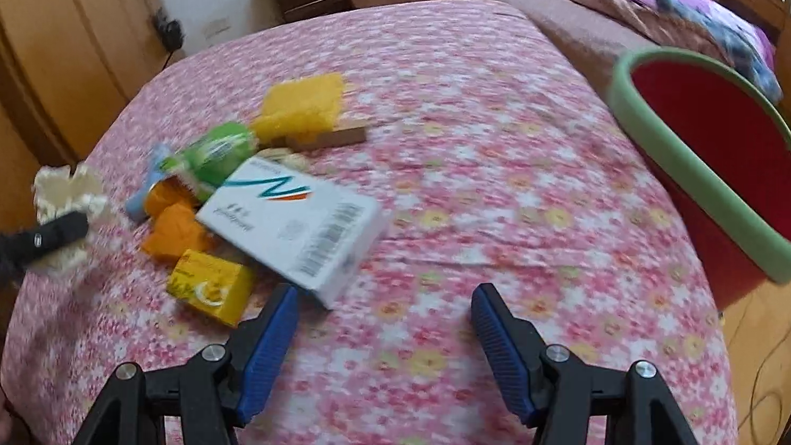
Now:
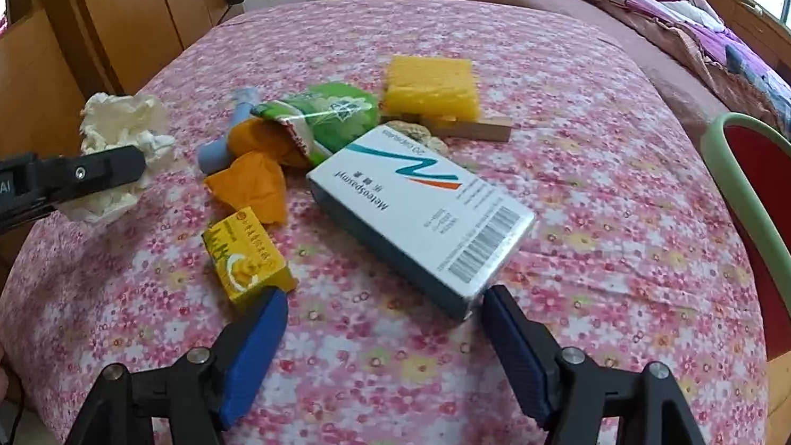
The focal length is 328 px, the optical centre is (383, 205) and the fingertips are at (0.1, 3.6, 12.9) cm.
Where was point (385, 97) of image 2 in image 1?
[254, 129]
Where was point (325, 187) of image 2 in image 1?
[208, 223]
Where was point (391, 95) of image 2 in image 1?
[255, 126]
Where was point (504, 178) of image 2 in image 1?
[356, 176]
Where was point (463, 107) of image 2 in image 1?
[313, 122]
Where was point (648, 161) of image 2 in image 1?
[526, 122]
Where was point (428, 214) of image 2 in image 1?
[282, 226]
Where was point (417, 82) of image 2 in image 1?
[281, 108]
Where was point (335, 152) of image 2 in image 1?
[217, 189]
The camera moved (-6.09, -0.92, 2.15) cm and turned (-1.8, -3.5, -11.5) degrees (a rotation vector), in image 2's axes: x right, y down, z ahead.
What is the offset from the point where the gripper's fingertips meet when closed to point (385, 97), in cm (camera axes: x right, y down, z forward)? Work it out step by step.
In image 1: (254, 129)
Lens distortion: too large to triangulate
Depth by eye ~ 17.7 cm
Right of the camera ~ 0.1 cm
Down from the camera ~ -6.1 cm
Offset = (right, down, depth) - fingertips = (0.1, -6.1, 17.7) - (0.1, 3.6, 12.9) = (0.0, -9.7, 4.8) cm
Between the fingers? no
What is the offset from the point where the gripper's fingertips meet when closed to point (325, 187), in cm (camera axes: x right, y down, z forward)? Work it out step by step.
In image 1: (208, 223)
Lens distortion: too large to triangulate
Depth by eye ~ 13.7 cm
Right of the camera = (x - centre x) * depth / focal length = (325 - 383) * 13.7 / 328 = -2.4 cm
Down from the camera = (y - centre y) * depth / focal length = (187 - 205) * 13.7 / 328 = -0.8 cm
Offset = (right, down, depth) - fingertips = (-2.4, -0.8, 13.7) - (0.1, 3.6, 12.9) = (-2.5, -4.4, 0.8) cm
Between the fingers? no
